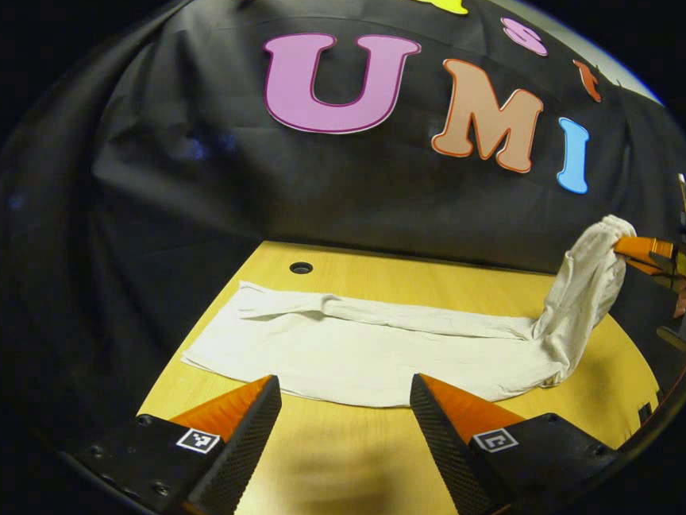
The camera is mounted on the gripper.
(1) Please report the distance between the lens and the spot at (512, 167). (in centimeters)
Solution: 48.6
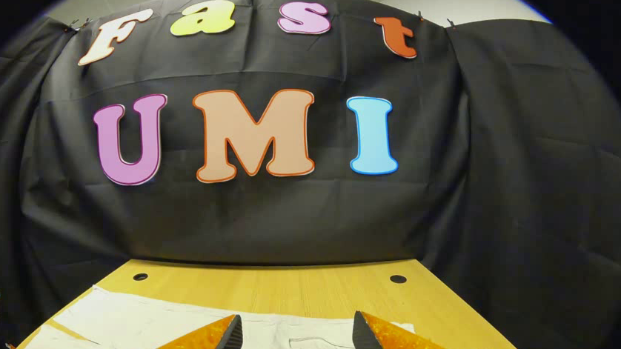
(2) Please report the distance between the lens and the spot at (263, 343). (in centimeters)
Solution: 34.1
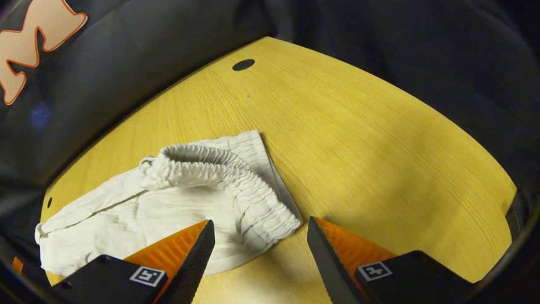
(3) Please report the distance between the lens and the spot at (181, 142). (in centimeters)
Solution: 30.7
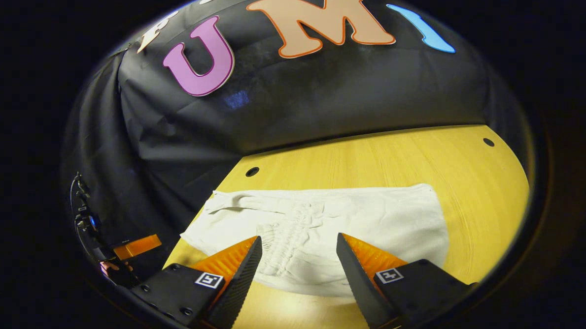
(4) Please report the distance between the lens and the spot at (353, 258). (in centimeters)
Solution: 9.4
